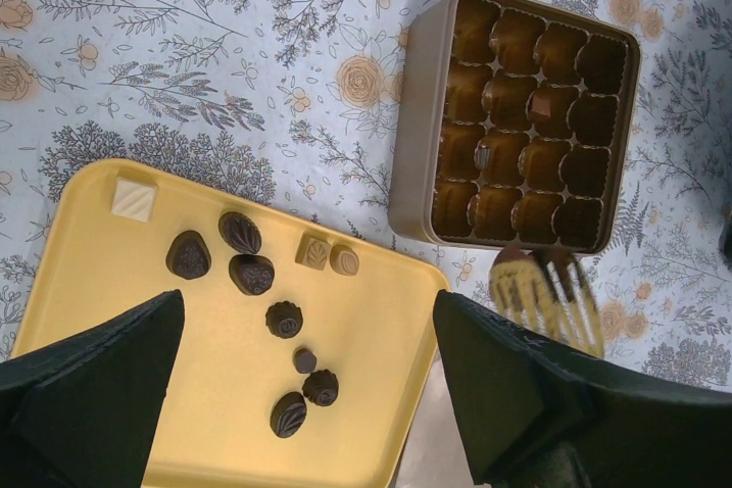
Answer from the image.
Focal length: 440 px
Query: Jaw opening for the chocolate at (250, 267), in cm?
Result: 3.2cm
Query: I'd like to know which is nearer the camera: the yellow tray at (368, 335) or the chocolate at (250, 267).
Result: the chocolate
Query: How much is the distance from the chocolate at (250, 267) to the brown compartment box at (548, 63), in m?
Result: 0.284m
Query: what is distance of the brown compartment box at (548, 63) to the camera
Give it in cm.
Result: 34.7cm
